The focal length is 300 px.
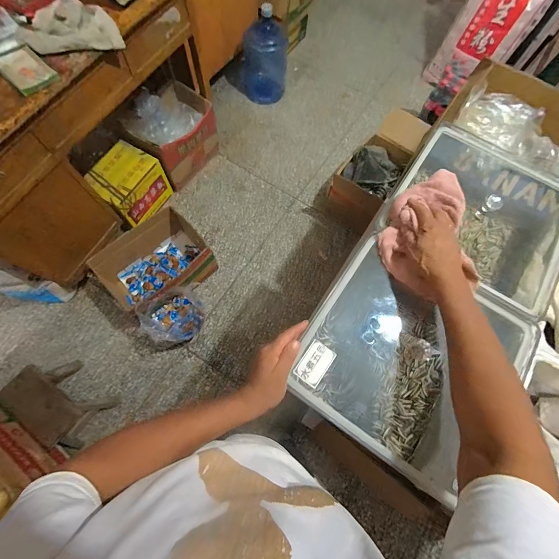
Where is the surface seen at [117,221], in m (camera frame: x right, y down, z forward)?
(-0.718, -0.257, 1.322)

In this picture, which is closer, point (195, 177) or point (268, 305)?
point (268, 305)

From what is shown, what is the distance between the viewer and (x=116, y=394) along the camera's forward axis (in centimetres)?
130.5

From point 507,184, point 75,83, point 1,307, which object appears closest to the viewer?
point 507,184

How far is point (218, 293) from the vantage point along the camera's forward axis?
149.1cm

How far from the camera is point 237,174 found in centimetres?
174.5

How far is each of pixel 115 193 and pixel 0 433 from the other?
97.0cm

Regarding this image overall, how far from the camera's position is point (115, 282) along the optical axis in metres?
1.433

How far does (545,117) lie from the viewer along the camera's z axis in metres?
0.751

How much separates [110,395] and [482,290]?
143.2 cm

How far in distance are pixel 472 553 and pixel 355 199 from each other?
137.5cm

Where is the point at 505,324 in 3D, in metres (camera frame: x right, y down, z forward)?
(0.371, 0.073, 0.490)

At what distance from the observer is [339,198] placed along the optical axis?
147.2 centimetres

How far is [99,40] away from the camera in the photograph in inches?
37.43

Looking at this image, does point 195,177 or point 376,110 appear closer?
point 195,177

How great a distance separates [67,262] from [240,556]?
54.34 inches

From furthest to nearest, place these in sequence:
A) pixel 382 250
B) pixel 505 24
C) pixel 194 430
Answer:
pixel 505 24 > pixel 382 250 > pixel 194 430

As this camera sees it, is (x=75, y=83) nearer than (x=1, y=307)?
Yes

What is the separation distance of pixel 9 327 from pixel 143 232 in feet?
2.419

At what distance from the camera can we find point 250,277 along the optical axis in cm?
151.8

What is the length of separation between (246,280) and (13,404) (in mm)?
991

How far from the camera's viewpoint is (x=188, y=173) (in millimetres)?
1631

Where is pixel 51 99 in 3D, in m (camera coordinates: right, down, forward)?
(-0.681, -0.540, 0.893)
